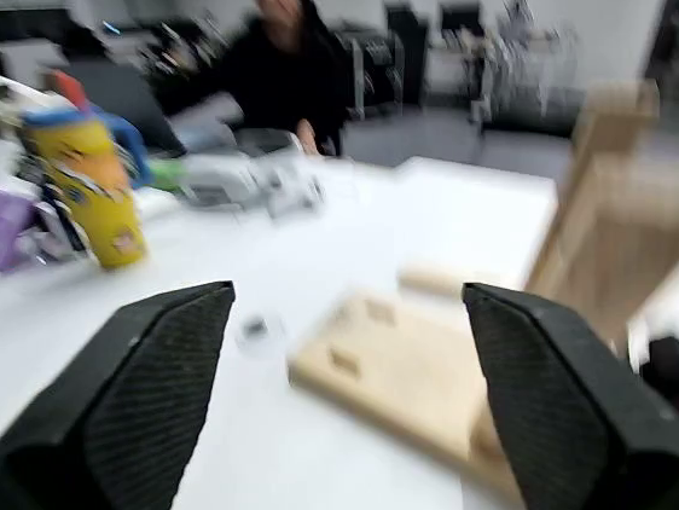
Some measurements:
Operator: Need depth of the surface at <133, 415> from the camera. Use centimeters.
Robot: Roughly 6 cm from the viewpoint.
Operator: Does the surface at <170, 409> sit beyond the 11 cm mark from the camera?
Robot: no
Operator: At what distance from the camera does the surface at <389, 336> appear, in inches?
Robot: Maybe 14 in.
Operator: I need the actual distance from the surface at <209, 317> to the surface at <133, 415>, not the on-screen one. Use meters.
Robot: My estimate is 0.03 m.
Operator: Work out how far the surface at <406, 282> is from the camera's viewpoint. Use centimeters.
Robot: It's about 49 cm away.
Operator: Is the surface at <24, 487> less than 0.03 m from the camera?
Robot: no
